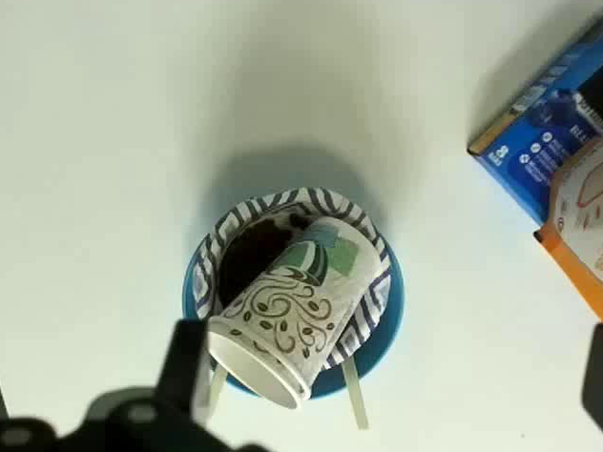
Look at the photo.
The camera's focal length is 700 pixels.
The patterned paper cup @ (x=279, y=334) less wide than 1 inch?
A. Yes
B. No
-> B
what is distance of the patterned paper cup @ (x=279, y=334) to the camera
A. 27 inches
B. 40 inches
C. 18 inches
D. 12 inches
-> C
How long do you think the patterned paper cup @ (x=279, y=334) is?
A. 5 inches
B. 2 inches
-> A
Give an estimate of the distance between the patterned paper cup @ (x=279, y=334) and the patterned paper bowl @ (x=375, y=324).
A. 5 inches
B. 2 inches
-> A
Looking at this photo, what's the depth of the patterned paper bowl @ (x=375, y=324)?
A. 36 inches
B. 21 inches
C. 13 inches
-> B
